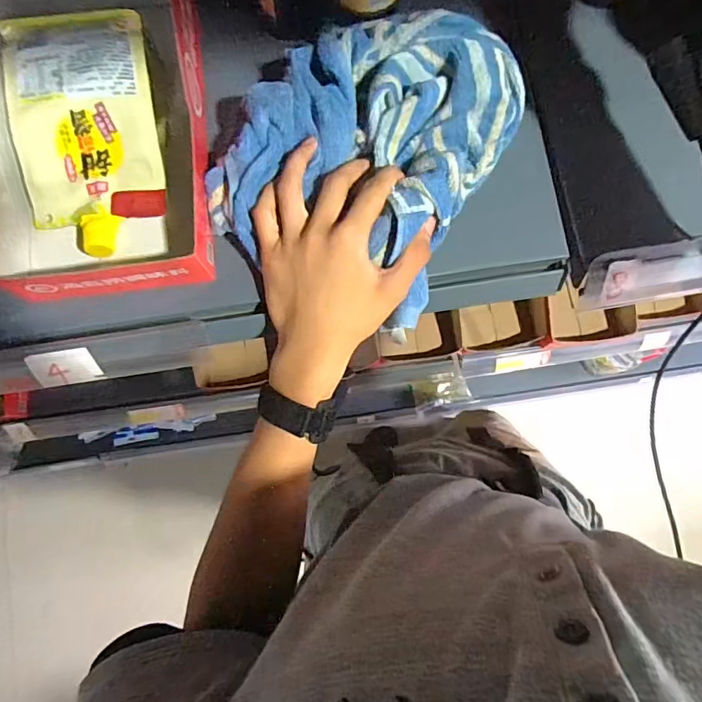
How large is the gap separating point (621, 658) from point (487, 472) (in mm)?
330

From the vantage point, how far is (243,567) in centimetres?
37.8

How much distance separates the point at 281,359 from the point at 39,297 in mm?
192

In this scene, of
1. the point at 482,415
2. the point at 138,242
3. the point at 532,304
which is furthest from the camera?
the point at 482,415

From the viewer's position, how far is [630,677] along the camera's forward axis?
174 mm

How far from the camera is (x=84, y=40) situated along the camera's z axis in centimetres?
39.1

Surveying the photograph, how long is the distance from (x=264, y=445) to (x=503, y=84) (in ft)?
1.132

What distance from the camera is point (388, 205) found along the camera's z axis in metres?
0.372

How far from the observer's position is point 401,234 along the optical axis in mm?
364

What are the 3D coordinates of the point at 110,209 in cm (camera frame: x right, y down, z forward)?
(-19.2, -11.2, 39.7)

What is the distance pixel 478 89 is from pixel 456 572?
35.3 centimetres

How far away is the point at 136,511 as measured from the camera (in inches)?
62.84

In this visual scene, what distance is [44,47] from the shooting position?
392 millimetres

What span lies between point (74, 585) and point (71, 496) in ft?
1.145

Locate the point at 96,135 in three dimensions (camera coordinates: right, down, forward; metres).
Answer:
(-0.204, -0.171, 0.399)

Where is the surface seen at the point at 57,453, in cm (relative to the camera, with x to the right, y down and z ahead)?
(-79.9, 28.1, 132.4)

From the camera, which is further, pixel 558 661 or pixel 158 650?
pixel 158 650

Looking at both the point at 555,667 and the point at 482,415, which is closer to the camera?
the point at 555,667

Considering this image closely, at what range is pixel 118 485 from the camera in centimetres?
151.7

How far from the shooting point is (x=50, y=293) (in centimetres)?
38.2

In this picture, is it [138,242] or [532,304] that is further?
[532,304]

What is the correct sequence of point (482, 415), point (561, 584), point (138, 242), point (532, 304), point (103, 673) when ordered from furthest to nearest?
point (482, 415) → point (532, 304) → point (138, 242) → point (103, 673) → point (561, 584)

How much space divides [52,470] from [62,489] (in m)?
0.101
